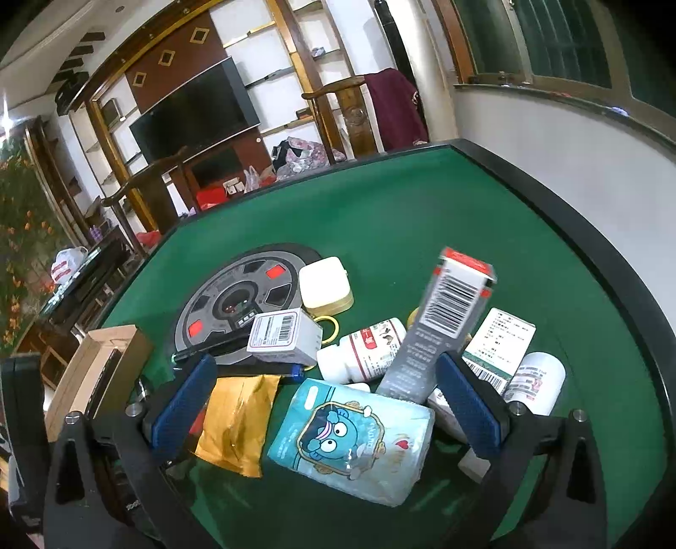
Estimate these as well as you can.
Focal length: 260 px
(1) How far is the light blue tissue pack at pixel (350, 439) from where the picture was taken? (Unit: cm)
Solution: 10.7
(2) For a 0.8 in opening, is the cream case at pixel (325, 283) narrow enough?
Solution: no
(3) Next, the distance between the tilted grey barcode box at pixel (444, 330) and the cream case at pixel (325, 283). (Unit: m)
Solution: 0.145
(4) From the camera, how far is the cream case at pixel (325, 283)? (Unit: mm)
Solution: 243
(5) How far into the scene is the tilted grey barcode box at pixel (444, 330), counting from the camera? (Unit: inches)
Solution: 4.3
